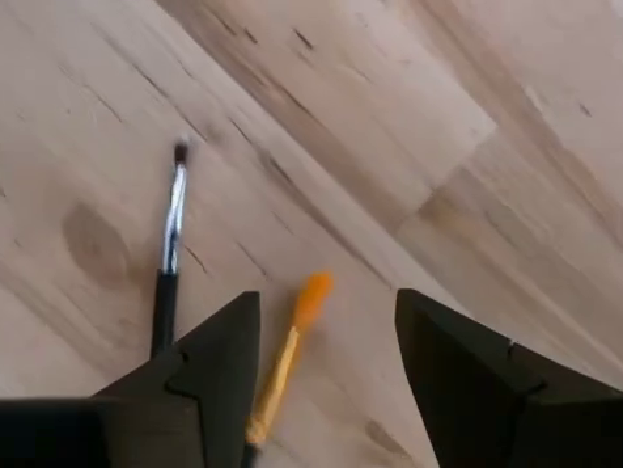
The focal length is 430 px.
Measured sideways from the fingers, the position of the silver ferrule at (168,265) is 49 mm to the left.
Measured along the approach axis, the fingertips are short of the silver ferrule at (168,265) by 20 mm.
